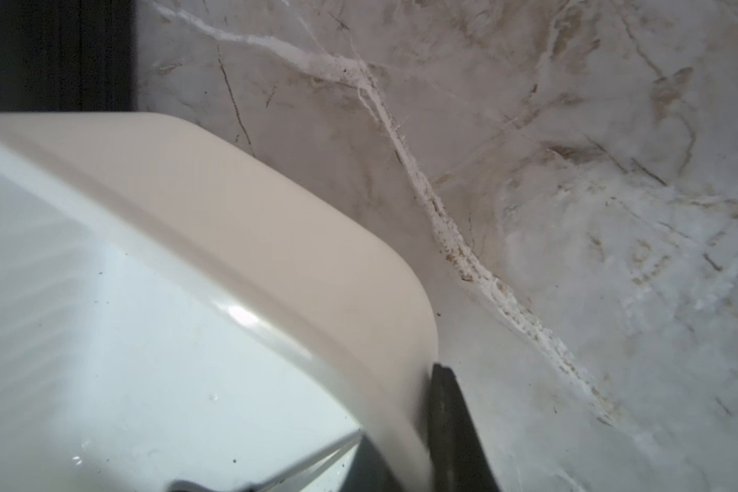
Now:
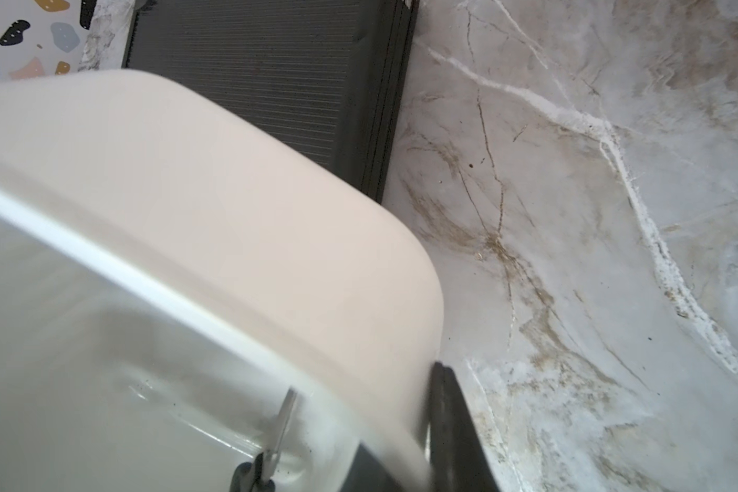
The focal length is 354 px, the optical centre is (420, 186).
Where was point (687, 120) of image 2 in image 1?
[442, 43]
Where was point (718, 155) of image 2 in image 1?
[478, 80]
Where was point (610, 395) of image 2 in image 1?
hidden
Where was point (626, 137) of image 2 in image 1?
[384, 77]
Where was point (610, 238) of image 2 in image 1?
[384, 205]
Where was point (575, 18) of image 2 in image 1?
out of view
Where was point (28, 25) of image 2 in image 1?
out of view
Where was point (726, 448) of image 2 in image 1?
[526, 419]
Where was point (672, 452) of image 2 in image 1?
hidden
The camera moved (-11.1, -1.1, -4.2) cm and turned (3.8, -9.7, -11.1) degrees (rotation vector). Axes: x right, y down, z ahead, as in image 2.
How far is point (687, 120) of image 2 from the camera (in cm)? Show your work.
Same point in image 1: (442, 43)
Lens distortion: small, but non-square pixels can throw off triangulation
Estimated depth ≈ 21.4 cm
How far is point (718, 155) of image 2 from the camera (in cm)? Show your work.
Same point in image 1: (478, 80)
Lens distortion: small
Corrected for the turn = (478, 80) rotated by (-3.8, 9.7, 11.1) degrees = (558, 120)
Parallax in x = 558 − 718 = -160 px
Pixels from centre = 558 − 420 = 138 px
Depth = (focal length × move right − pixels from centre × move ahead) ÷ parallax = (354 × (-11.1) − 138 × (-4.2)) ÷ (-160) = (-3929.4 − (-579.6)) ÷ (-160) = -3349.8 ÷ (-160) = 20.9 cm
